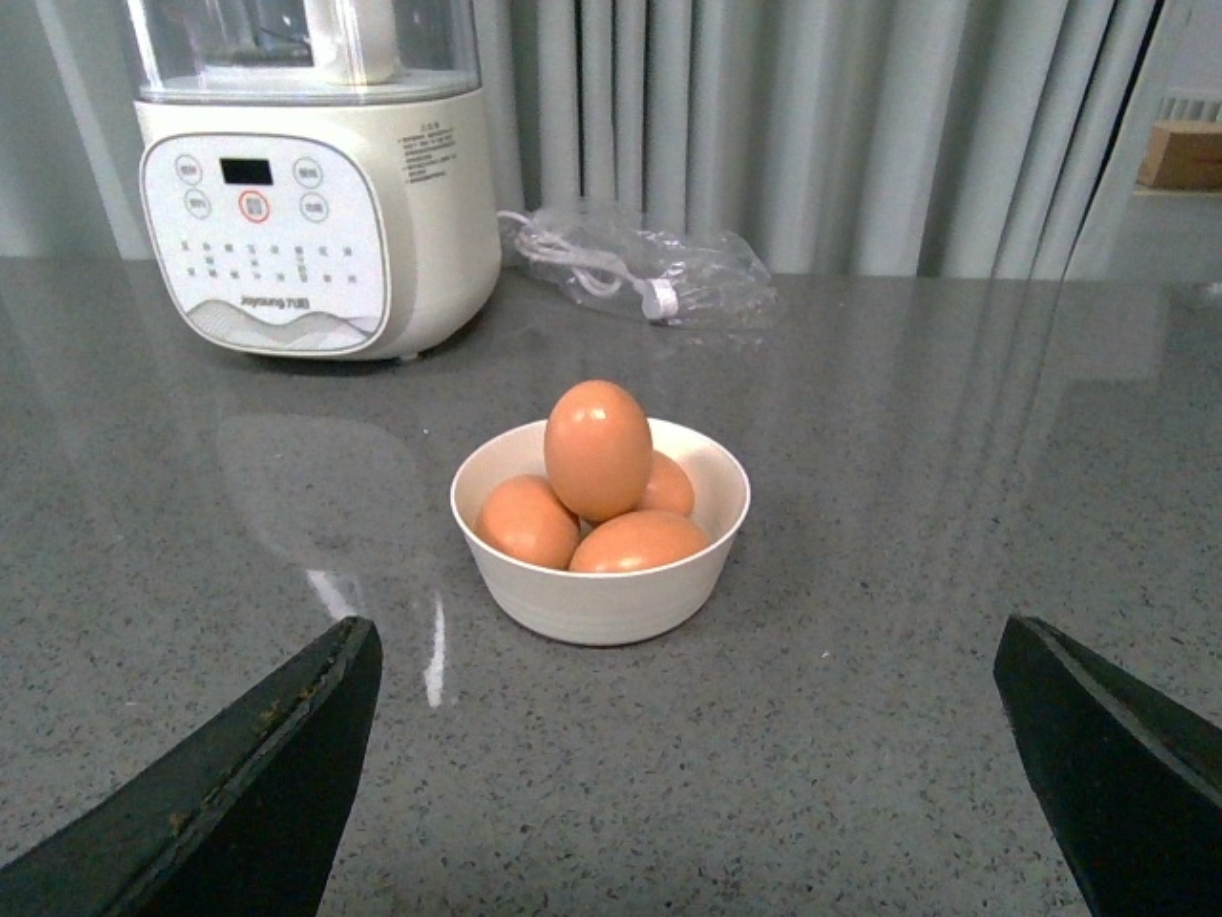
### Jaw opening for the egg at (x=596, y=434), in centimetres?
4.1

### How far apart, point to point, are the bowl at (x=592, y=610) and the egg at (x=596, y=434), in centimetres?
6.4

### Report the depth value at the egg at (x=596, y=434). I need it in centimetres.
28.1

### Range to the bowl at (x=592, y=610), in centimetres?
26.9

